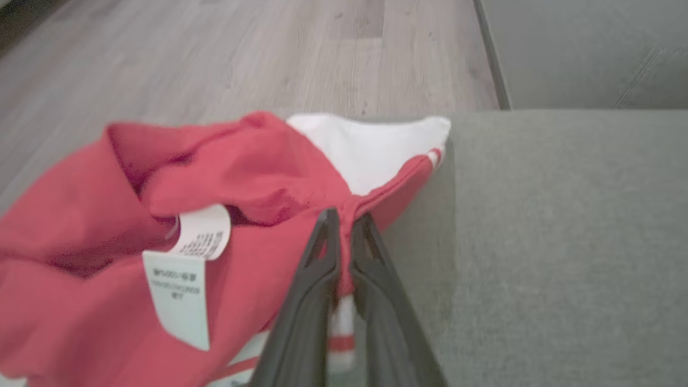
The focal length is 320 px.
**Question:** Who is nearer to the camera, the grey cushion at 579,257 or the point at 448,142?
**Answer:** The grey cushion at 579,257

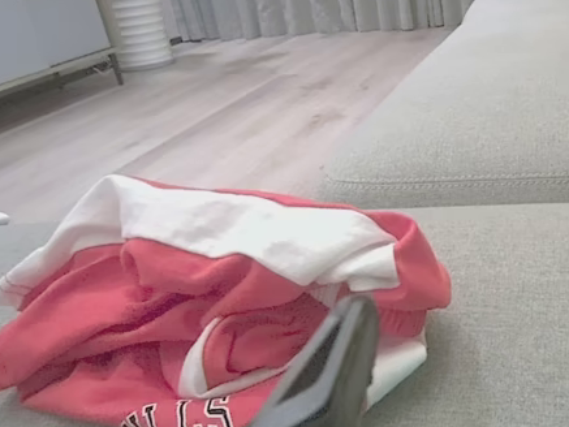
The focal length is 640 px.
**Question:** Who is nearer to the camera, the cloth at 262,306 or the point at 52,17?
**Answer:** The cloth at 262,306

